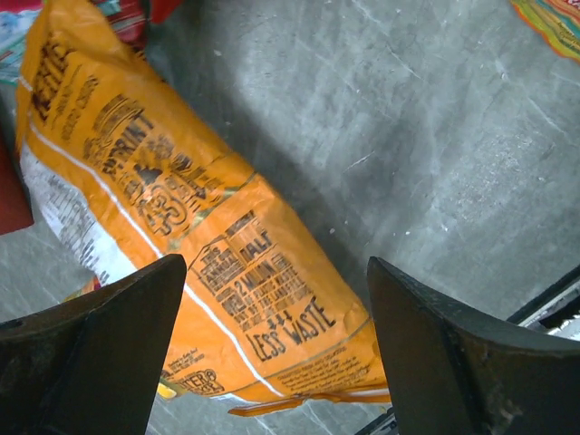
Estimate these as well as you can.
If I'm looking through this camera, how far away is the orange chip bag located at (181,236) in millimeters? Leave out the unit.
209
Tell me whether the point at (348,34) is closer to the camera than the point at (95,321).
No
Determine whether the point at (381,235) is positioned farther from the camera than the point at (316,53).
Yes
Looking at this photo, what's the depth of the point at (14,372) in millimeters? Leave out the unit.
57
Tell me how far into the scene the point at (195,336) sits, measured from the camera. Give it in millimeters. Leave out the unit.
231
the depth at the point at (328,80) in millimeters? Leave out the unit.
183
